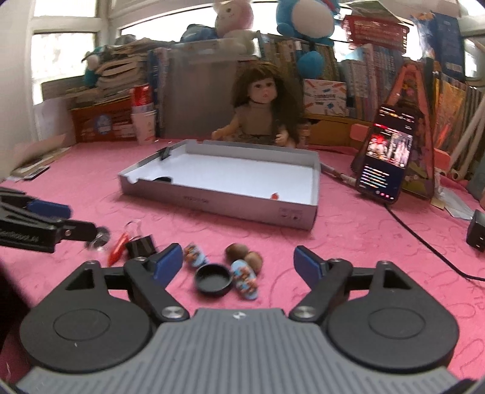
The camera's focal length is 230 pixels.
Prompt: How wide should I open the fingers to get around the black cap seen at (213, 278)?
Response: The black cap seen at (213, 278) is approximately 3.3 cm in width.

